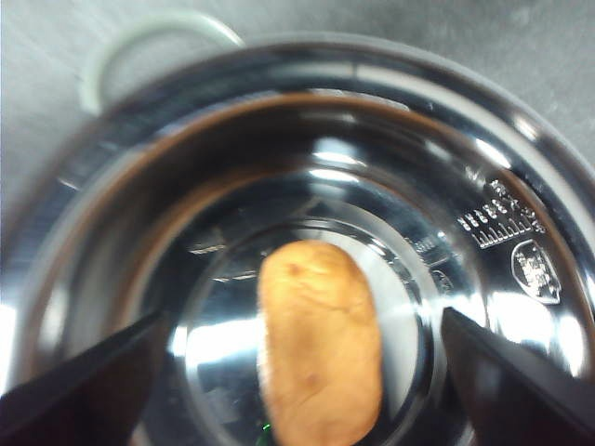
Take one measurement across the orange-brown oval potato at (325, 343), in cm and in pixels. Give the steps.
True size: about 5.0 cm
Endpoints: (263, 343), (380, 343)
Size in pixels = 380 - 263 = 117 px
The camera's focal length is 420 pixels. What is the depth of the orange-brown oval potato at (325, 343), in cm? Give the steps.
Depth = focal length * true size / size in pixels = 420 * 5.0 / 117 = 17.9 cm
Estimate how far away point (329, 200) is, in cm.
23.0
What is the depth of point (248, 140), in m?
0.186
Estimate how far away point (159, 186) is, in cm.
17.9
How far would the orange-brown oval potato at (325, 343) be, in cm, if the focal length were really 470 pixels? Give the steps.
Depth = focal length * true size / size in pixels = 470 * 5.0 / 117 = 20.1 cm
